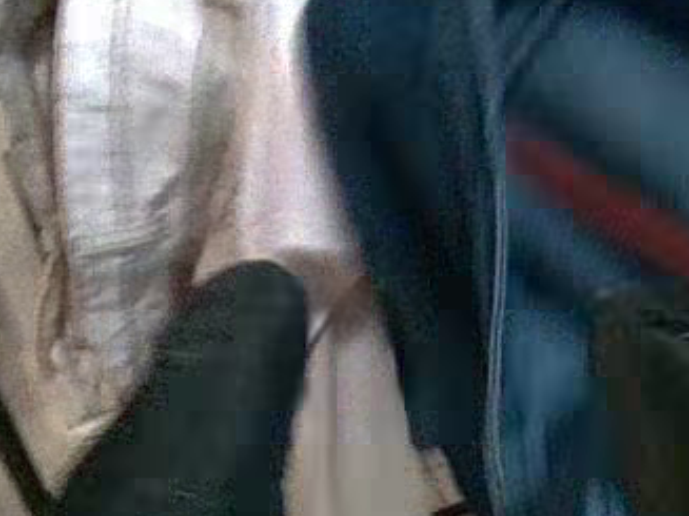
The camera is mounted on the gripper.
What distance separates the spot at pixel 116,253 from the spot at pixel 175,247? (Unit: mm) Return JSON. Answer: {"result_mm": 35}
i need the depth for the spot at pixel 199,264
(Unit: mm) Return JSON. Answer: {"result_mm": 513}
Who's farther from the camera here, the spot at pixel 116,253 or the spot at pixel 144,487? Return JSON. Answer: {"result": "spot at pixel 116,253"}
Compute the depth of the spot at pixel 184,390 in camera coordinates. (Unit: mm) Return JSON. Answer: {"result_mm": 74}
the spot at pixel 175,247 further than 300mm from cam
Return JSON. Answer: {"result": true}
